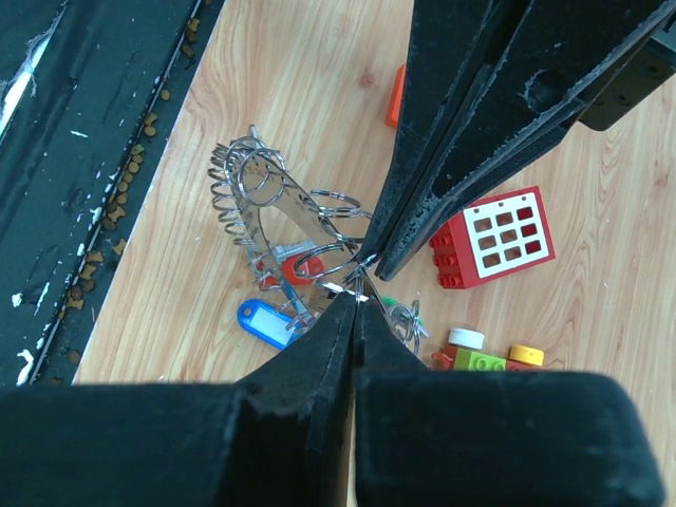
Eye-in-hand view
Relative to the camera, point (406,246) sits at a depth of 13.3 centimeters.
Looking at point (177,247) and point (259,429), the one further back is point (177,247).
Of point (299,144) and point (644,406), the camera is closer to point (299,144).
